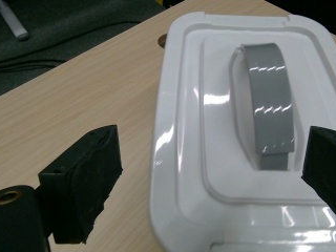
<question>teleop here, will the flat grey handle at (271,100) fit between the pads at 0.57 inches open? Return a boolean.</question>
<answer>False</answer>
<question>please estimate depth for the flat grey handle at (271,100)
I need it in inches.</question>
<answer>6.2 inches.</answer>
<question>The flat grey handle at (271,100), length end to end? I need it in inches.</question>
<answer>3.8 inches.</answer>
